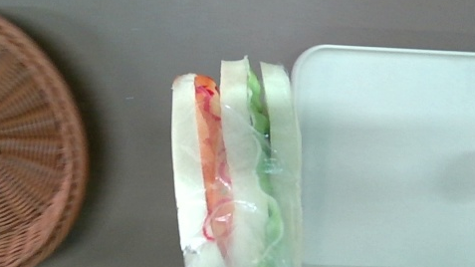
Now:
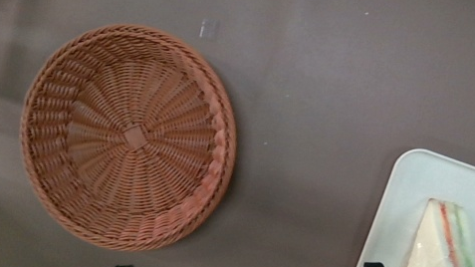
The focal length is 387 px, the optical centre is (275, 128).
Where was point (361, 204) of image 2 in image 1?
hidden
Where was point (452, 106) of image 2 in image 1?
out of view
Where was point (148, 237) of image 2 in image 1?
[17, 259]
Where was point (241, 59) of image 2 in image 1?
out of view
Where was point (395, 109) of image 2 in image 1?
[275, 3]
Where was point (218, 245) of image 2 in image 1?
[119, 236]
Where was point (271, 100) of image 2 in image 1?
[116, 40]
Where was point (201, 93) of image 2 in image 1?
[20, 58]
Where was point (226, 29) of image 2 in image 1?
out of view
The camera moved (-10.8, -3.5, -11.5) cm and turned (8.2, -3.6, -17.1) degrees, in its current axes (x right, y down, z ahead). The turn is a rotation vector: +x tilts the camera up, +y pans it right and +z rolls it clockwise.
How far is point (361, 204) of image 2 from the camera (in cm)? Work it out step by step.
In image 1: hidden, so can't triangulate
Estimated depth ≈ 52.4 cm
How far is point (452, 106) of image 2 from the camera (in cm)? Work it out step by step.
In image 1: out of view, so can't triangulate
Estimated depth ≈ 50.9 cm
